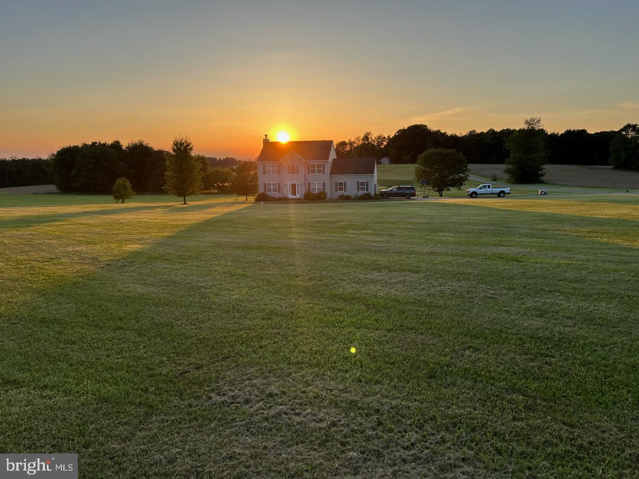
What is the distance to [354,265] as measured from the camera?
27.6 feet

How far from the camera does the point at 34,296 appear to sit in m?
6.32

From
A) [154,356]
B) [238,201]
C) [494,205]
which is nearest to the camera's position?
[154,356]

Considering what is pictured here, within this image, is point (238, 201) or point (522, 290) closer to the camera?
point (522, 290)

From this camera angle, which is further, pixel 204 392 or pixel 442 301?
pixel 442 301

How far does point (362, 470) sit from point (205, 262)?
23.2ft

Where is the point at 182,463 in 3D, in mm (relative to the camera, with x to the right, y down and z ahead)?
(-996, 1637, 2654)

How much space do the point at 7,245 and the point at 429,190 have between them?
56.2 meters

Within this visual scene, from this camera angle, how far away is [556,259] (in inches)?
343

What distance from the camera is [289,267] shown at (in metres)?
8.32

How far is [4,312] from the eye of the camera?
5594 millimetres

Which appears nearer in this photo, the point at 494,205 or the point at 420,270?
the point at 420,270

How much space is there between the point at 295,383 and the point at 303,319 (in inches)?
62.9

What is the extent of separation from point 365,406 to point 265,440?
919mm

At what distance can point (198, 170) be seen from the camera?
39.7 m

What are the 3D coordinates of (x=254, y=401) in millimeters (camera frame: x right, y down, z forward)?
(-600, 1496, 3350)

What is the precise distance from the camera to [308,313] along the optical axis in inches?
211

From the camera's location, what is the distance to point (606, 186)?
63469 mm

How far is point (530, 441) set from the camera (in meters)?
2.82

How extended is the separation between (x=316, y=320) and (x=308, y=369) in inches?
51.7

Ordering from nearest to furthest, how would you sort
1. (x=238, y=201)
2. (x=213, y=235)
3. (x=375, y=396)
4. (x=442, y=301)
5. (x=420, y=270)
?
(x=375, y=396)
(x=442, y=301)
(x=420, y=270)
(x=213, y=235)
(x=238, y=201)

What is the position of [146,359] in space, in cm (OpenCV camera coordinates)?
(-194, 135, 409)

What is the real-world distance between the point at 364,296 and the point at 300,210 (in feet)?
71.3
